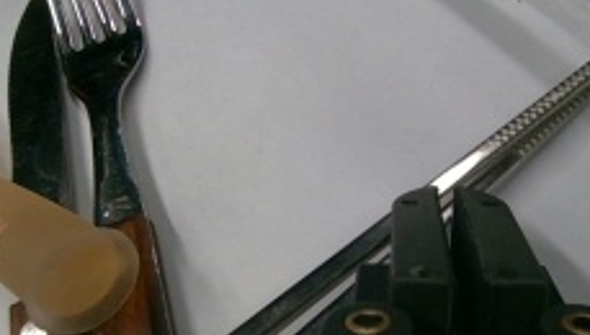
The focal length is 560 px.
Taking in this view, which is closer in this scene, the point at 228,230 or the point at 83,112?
the point at 228,230

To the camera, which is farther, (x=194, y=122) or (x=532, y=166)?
(x=194, y=122)

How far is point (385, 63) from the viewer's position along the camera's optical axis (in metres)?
0.140

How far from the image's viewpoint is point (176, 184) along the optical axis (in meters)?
0.140

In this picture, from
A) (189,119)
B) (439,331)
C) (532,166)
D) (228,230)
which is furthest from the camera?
(189,119)

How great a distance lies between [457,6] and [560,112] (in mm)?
48

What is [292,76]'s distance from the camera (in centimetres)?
14.7

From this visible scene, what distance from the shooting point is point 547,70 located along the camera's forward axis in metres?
0.125

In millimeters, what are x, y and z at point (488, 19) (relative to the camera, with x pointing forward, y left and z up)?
(137, -49, 38)

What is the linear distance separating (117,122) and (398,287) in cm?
10.1

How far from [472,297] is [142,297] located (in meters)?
0.071

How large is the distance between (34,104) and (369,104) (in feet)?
0.293

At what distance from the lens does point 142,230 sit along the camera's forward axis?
12.7 centimetres

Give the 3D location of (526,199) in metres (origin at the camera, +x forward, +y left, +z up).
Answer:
(0.107, -0.047, -0.006)

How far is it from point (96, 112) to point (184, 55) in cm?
2.8

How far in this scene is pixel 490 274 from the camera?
0.215 ft

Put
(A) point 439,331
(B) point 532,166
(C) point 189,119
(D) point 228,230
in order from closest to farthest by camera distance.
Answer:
1. (A) point 439,331
2. (B) point 532,166
3. (D) point 228,230
4. (C) point 189,119

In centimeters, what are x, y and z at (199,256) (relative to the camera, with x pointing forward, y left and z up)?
(12.7, 2.0, -2.0)

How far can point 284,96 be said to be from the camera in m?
0.144

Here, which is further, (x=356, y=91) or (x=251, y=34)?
(x=251, y=34)

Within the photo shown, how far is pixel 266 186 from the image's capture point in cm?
13.1

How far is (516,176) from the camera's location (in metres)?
0.105

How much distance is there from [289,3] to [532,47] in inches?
2.67
